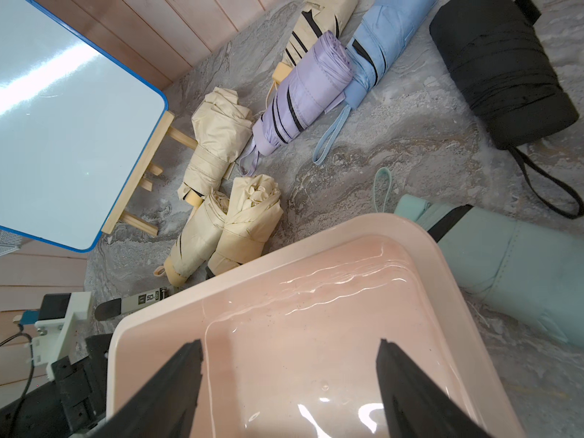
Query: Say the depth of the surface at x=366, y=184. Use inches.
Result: That's 11.5 inches.
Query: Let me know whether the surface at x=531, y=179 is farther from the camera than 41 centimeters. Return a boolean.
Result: False
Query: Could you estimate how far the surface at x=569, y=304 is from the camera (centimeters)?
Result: Approximately 16.3 centimeters.
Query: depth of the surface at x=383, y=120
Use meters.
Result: It's about 0.295 meters away.
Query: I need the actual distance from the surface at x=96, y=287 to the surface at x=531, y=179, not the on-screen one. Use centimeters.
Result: I'd say 77.9 centimeters.
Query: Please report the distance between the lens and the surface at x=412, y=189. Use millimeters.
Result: Roughly 264 millimeters.
